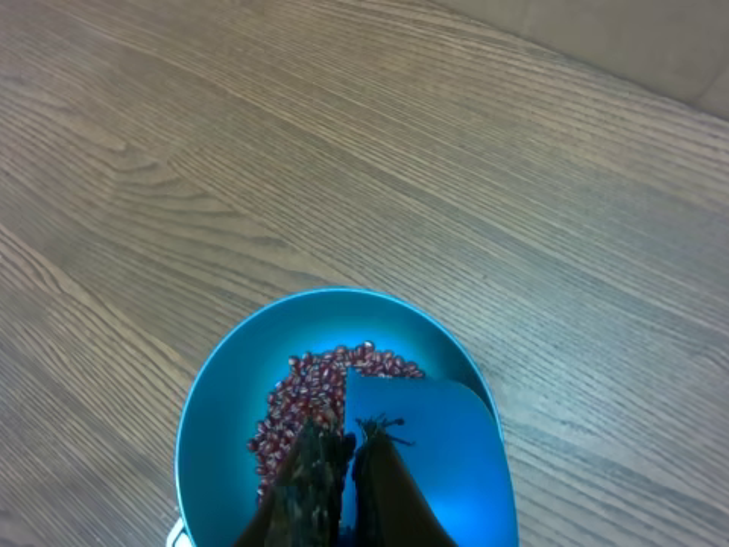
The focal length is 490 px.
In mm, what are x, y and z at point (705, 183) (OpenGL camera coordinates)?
(247, 66, -357)

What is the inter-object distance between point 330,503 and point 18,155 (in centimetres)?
52.6

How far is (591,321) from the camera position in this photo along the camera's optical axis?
1.121 ft

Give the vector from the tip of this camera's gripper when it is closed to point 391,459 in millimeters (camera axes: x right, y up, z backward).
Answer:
(6, 6, 19)

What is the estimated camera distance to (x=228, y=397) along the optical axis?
0.290 meters

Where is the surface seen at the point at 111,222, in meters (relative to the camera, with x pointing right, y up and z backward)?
(-0.218, 0.044, -0.419)

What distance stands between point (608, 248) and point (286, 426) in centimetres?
25.5

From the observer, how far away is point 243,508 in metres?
0.284

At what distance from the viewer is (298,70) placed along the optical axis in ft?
1.431

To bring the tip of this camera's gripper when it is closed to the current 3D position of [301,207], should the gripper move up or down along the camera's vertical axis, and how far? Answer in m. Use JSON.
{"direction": "up", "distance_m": 0.088}

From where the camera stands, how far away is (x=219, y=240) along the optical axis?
1.311 feet

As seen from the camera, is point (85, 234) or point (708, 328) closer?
point (708, 328)

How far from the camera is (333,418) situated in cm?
30.1

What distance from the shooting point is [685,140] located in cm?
36.8

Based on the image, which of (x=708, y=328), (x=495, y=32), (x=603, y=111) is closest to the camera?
(x=708, y=328)

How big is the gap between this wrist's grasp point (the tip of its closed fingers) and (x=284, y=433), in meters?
0.226

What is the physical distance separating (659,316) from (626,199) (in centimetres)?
8.8

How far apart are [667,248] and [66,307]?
467 millimetres

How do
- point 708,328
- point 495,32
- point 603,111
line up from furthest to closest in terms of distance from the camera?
1. point 495,32
2. point 603,111
3. point 708,328

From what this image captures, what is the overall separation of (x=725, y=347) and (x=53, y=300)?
50.5cm

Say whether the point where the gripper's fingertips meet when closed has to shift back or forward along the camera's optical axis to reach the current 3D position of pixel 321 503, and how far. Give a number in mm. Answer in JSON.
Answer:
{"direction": "back", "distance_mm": 32}

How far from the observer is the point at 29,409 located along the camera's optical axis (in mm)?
382

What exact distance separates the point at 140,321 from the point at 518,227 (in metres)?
0.303

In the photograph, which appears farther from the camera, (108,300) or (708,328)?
(108,300)

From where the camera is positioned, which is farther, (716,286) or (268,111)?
(268,111)

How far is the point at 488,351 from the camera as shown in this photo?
346mm

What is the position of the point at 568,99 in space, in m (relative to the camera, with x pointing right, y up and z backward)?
(0.162, 0.138, -0.391)
